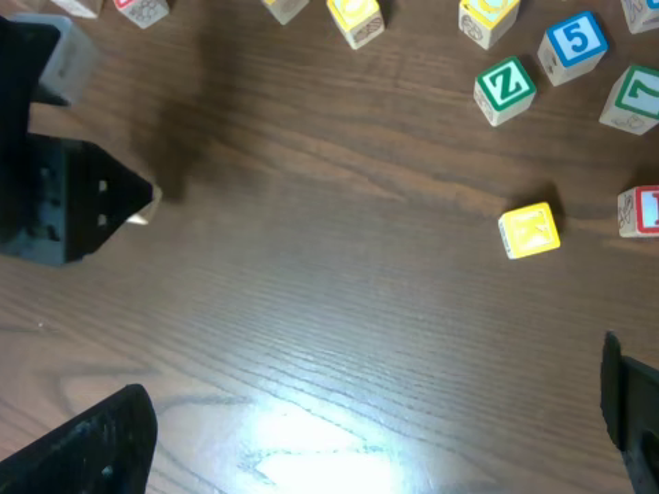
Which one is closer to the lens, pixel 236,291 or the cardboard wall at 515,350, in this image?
can't see any cardboard wall
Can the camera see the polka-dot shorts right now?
no
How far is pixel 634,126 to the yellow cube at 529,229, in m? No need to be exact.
0.10 meters
